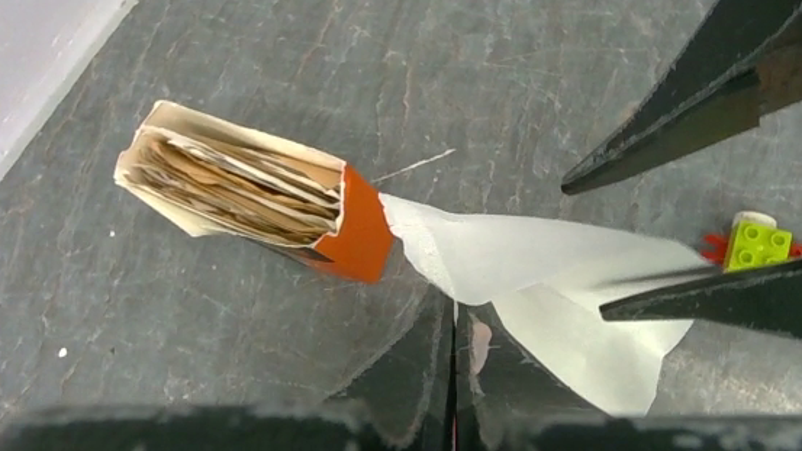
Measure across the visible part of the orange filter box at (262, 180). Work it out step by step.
Real size ≈ 6.0 cm
Opposite edges: (244, 237), (276, 136)
Apparent size = √((276 − 244)² + (237 − 136)²) = 106 px
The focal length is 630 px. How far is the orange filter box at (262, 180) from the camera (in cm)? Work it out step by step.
Distance from the camera = focal length × real size / apparent size = 630 × 6.0 / 106 = 35.7 cm
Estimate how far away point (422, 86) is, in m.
0.499
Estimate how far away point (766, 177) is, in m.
0.442
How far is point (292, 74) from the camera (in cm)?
51.9
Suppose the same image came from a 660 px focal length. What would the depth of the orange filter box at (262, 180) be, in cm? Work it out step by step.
Distance from the camera = focal length × real size / apparent size = 660 × 6.0 / 106 = 37.4 cm
